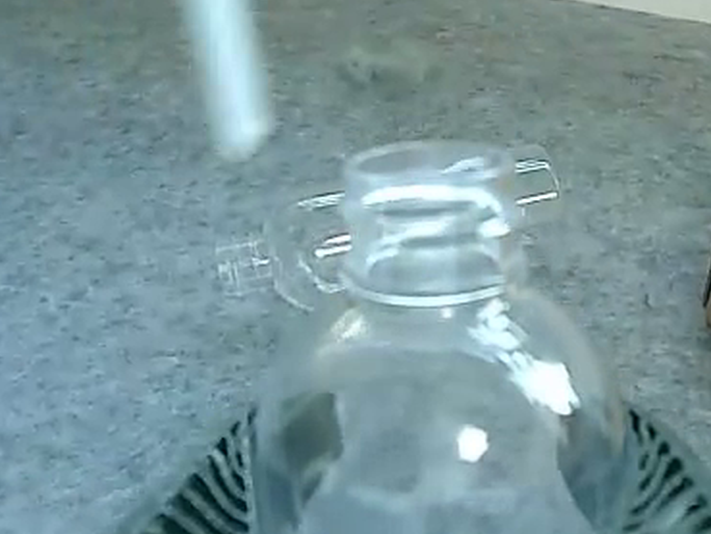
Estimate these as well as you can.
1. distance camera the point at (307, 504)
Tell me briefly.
The depth is 9.8 cm.
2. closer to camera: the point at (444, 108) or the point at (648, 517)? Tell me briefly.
The point at (648, 517) is the nearer one.
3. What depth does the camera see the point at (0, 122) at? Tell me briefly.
About 39.2 cm from the camera.
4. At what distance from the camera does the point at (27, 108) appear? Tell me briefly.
It's roughly 39.9 cm from the lens.
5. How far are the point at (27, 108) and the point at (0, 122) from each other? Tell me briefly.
~1.3 cm
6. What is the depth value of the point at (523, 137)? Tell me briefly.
Around 35.8 cm.
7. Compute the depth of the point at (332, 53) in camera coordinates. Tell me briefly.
42.2 cm from the camera.
